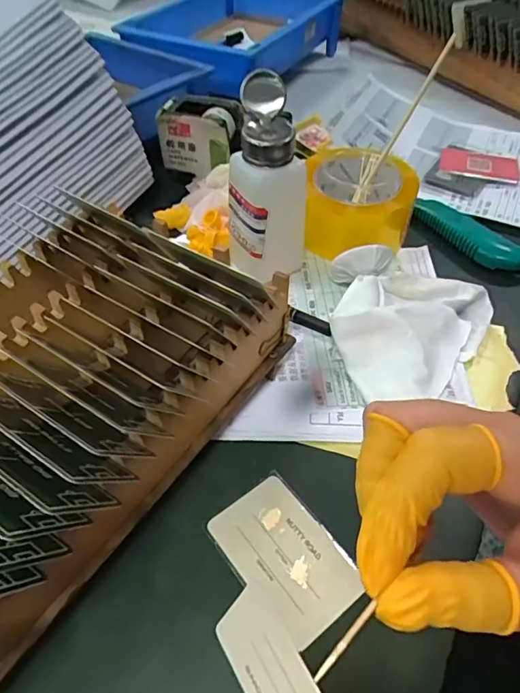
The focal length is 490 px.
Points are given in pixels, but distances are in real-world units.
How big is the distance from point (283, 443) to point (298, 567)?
8.0 centimetres

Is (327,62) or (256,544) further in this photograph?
(327,62)

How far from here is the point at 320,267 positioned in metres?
0.451

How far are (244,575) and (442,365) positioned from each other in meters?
0.207

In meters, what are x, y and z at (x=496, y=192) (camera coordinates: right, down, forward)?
(0.251, -0.164, 0.517)

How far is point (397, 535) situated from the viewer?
0.148 m

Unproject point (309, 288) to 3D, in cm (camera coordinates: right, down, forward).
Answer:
(4.3, -5.1, 42.8)

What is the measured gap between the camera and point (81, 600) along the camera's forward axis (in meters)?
0.261

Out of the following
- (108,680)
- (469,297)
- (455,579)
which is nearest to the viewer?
(455,579)

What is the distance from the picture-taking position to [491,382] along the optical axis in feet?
1.196

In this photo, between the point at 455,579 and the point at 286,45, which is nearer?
the point at 455,579

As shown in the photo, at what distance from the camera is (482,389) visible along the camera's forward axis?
1.183 feet

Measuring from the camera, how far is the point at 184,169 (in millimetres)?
519

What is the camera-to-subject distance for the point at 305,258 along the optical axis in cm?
45.3

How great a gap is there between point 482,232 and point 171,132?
12.51 inches

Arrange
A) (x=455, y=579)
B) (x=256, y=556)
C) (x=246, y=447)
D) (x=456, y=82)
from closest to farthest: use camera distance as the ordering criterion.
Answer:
(x=455, y=579), (x=256, y=556), (x=246, y=447), (x=456, y=82)

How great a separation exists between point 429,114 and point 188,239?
359mm

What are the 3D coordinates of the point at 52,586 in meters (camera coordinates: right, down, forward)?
(-0.105, 0.122, 0.247)

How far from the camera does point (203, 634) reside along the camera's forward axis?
25.6 cm

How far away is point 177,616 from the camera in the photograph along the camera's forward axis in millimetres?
261

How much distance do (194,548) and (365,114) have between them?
0.506 meters

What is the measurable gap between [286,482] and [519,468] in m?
0.179

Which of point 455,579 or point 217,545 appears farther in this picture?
point 217,545
